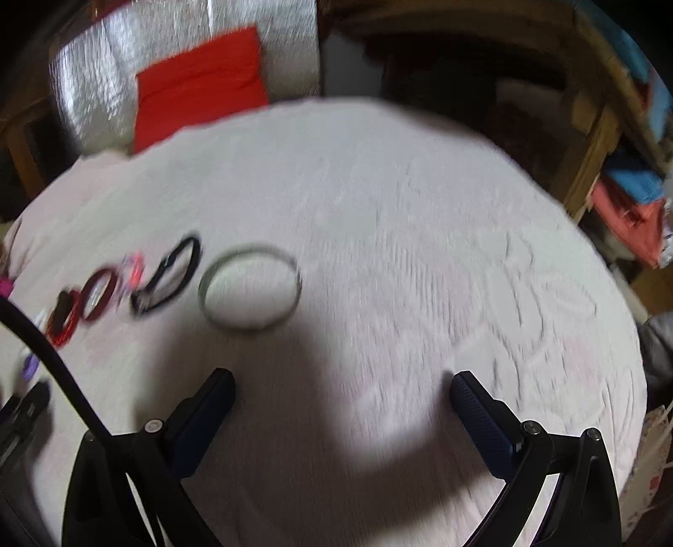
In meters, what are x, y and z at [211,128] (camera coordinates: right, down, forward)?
(-0.251, -0.325, 0.379)

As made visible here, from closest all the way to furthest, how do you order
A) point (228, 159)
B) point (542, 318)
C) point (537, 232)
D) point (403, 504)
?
point (403, 504), point (542, 318), point (537, 232), point (228, 159)

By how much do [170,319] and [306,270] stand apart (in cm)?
9.4

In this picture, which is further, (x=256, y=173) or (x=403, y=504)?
(x=256, y=173)

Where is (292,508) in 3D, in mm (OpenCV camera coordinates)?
(-21, 91, 82)

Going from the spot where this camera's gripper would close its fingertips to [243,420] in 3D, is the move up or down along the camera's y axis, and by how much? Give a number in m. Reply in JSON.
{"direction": "down", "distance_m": 0.022}

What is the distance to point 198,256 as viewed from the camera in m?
0.165

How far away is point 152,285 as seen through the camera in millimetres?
150

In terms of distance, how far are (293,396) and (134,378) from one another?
102mm

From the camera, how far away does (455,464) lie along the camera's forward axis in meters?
0.090

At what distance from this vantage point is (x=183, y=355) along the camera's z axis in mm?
124

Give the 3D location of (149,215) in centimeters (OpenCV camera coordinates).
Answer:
(-20.0, -8.4, 20.6)

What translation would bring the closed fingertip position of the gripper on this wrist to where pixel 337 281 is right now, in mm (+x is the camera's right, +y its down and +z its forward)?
(-3, -45, 22)

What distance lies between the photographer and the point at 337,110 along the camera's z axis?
0.366m

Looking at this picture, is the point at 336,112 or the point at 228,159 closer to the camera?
the point at 228,159

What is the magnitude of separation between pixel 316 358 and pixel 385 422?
4.6cm

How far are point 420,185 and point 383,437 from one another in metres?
0.205

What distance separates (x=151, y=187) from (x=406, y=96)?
0.818 metres

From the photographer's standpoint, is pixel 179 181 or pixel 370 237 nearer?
pixel 370 237

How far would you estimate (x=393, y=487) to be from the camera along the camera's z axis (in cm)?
8.6

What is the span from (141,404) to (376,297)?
0.152 m

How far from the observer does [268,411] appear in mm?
108

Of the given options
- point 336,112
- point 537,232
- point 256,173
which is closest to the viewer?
point 537,232

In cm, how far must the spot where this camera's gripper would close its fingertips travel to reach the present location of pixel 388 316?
3.6

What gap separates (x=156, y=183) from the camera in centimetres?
25.4

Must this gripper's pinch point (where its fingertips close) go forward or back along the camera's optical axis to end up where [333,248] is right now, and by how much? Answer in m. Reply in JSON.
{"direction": "forward", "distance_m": 0.038}

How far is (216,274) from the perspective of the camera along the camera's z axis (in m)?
0.157
